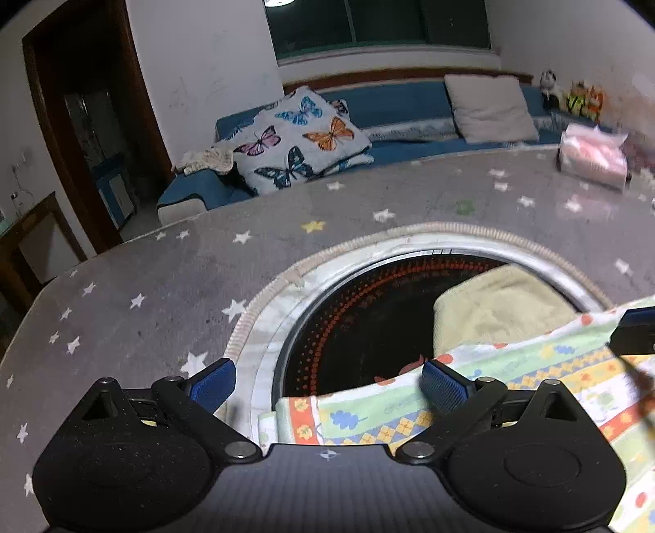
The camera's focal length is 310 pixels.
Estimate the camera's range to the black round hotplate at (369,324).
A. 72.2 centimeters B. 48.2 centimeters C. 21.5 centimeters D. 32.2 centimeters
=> C.
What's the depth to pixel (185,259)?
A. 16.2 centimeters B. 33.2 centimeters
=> B.
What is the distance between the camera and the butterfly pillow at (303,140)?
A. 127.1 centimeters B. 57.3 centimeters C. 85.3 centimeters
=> A.
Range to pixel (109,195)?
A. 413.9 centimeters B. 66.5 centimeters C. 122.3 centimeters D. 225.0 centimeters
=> D.
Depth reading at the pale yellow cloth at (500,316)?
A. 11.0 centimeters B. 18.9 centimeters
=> B.
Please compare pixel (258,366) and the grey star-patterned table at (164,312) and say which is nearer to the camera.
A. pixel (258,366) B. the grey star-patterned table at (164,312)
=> A.
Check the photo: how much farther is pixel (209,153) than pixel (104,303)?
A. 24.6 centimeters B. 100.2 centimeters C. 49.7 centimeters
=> B.
